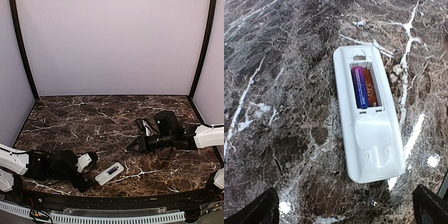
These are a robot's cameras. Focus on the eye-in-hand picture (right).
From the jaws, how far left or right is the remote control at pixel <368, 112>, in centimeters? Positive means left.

-1.8

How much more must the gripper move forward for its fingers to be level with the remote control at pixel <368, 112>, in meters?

0.055

